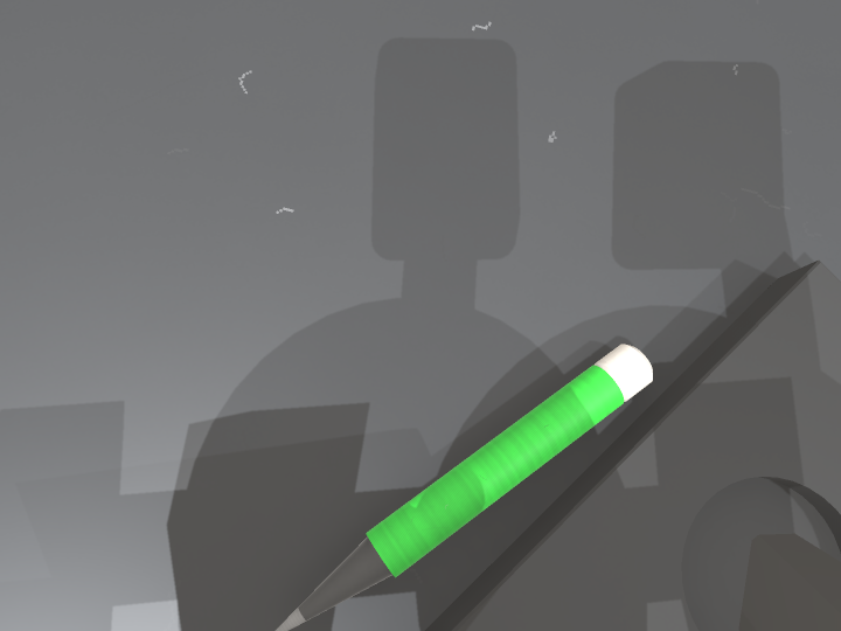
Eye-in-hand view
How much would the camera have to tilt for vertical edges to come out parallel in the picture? roughly 76°
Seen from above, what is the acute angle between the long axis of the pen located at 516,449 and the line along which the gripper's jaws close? roughly 33°
